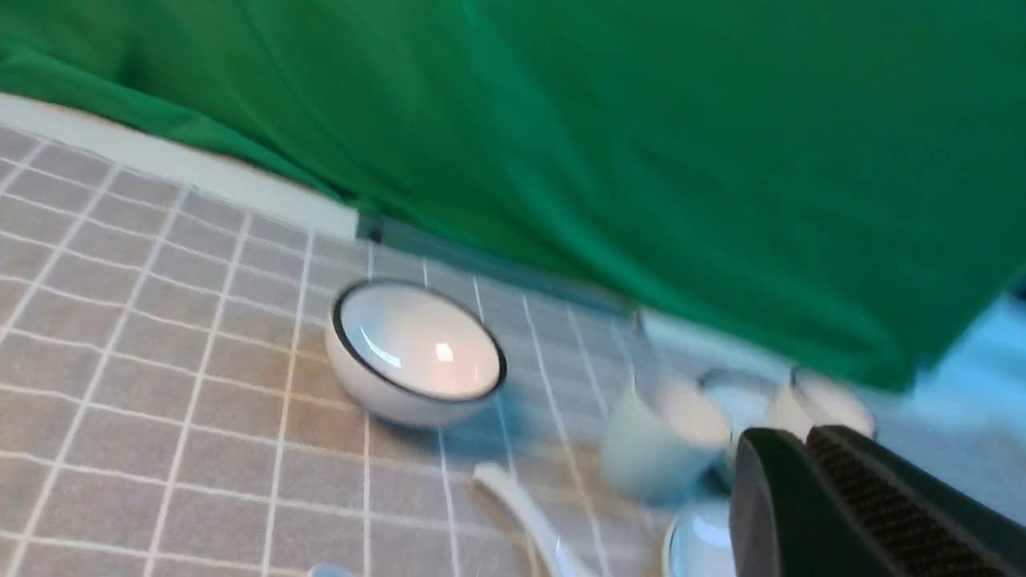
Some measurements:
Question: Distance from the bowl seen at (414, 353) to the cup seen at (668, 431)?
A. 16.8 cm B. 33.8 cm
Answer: A

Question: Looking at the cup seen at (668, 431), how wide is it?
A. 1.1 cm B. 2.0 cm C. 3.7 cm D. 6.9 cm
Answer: D

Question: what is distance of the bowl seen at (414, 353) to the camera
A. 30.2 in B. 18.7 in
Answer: B

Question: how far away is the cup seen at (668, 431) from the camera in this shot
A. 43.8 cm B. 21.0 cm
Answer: A

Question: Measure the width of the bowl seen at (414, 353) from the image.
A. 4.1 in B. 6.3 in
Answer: A

